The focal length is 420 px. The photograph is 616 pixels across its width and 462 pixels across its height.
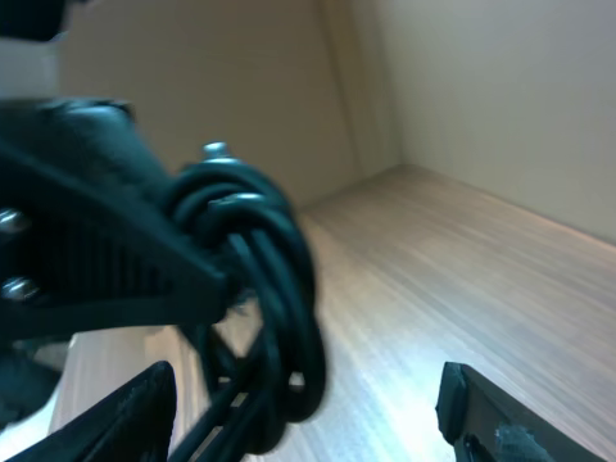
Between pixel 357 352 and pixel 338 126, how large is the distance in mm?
535

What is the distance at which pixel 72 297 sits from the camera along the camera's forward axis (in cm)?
11.8

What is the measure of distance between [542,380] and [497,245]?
0.802 feet

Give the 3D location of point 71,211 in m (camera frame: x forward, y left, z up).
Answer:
(0.106, 0.060, 0.005)

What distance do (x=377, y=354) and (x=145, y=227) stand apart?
45.5 cm

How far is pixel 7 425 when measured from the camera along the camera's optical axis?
6.207 ft

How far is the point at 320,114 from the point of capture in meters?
0.881

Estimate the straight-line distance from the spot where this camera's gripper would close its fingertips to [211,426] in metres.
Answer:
0.027

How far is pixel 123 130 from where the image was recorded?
136 mm

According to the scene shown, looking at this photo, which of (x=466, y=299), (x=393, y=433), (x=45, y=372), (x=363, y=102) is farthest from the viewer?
(x=45, y=372)

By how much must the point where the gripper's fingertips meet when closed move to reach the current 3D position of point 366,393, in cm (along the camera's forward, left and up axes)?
(37.5, -6.5, -15.0)

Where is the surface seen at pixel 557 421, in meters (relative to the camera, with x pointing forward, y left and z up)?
(0.377, -0.231, -0.176)

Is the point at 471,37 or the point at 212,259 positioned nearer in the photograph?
the point at 212,259

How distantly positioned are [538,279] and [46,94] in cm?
56.5

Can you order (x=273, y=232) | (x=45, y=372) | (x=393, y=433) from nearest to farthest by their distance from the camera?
(x=273, y=232), (x=393, y=433), (x=45, y=372)

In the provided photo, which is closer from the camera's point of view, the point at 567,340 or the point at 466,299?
the point at 567,340

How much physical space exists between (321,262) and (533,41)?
45.0 centimetres

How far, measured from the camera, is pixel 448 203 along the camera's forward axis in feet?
2.515

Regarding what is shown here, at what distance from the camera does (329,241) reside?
2.571 feet

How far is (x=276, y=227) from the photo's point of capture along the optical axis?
0.099 meters

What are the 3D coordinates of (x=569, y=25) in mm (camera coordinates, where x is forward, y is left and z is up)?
(473, -304, 240)

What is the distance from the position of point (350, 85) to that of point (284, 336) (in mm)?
857

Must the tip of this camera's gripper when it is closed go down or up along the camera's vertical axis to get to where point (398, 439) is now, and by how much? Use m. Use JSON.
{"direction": "down", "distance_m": 0.173}

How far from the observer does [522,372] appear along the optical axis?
42.9 centimetres

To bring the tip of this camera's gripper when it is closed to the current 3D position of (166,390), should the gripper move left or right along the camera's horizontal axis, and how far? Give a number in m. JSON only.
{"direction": "left", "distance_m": 0.032}

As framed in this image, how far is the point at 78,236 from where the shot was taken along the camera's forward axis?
4.36 inches

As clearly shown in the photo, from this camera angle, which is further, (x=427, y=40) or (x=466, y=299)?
(x=427, y=40)
